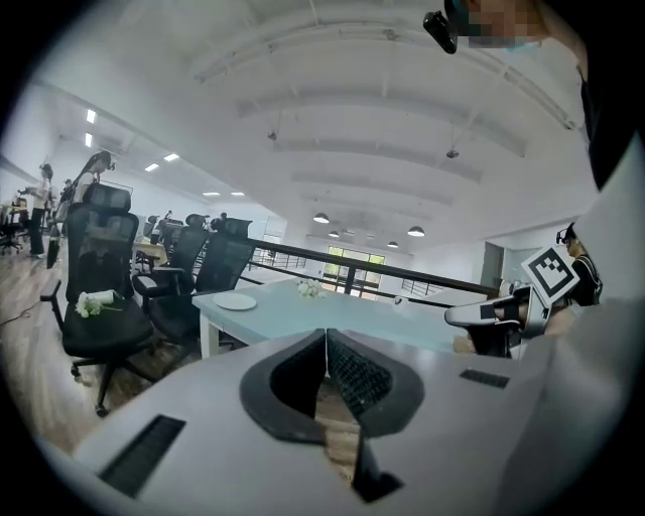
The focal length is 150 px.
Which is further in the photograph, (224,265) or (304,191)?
(304,191)

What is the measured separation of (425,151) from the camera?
247.8cm

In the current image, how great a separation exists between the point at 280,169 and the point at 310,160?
93.5 centimetres

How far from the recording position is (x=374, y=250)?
21.859 feet

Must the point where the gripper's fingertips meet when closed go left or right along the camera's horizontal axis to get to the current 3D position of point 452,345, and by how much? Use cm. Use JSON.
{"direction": "right", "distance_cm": 47.5}

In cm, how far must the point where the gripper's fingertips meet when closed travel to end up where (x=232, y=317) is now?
40.4

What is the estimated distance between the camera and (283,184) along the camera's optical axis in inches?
172.56

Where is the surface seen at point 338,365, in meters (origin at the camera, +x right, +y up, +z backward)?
(0.010, -0.070, -0.087)

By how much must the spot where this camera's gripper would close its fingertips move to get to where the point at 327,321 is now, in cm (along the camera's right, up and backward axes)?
(0.9, -17.7, -41.2)

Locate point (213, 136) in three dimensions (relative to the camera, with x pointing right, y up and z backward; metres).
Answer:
(-1.953, 2.179, -1.927)

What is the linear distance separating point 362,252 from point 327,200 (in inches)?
112.78

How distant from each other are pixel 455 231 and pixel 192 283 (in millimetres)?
5660

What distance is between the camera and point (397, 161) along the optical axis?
301.4cm

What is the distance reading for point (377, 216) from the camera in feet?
17.740

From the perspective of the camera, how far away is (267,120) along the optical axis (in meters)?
2.366

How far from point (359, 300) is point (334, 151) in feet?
12.060

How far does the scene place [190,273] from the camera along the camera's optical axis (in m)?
1.136

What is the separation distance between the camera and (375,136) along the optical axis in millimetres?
2569

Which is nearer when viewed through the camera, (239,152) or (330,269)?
(239,152)

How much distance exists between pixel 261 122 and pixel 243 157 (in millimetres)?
853

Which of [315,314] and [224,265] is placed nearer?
[315,314]

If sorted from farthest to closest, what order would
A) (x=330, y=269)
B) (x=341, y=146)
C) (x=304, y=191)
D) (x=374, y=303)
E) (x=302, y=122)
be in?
(x=330, y=269) → (x=304, y=191) → (x=341, y=146) → (x=302, y=122) → (x=374, y=303)

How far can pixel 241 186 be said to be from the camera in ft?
10.060

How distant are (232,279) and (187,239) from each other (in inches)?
32.65

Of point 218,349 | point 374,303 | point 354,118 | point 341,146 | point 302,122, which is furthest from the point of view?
point 341,146

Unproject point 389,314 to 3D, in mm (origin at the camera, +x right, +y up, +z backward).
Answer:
(356, -302, -741)

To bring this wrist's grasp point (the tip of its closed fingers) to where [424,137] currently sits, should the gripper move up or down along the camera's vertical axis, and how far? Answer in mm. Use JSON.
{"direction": "up", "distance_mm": 2397}
